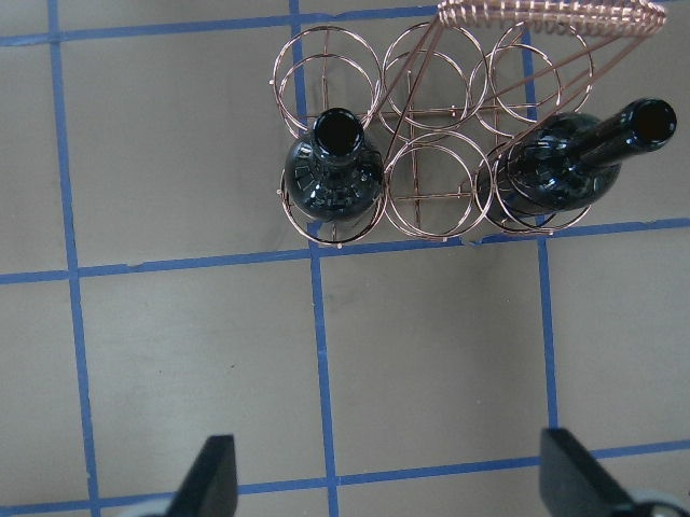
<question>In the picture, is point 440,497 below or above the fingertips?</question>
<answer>below</answer>
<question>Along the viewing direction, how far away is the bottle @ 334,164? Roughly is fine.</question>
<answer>approx. 26 centimeters</answer>
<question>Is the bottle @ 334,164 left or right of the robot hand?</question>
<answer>left</answer>
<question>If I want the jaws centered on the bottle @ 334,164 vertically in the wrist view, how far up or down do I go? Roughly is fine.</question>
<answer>10 centimeters up</answer>
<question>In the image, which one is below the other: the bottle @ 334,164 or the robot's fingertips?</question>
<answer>the robot's fingertips</answer>
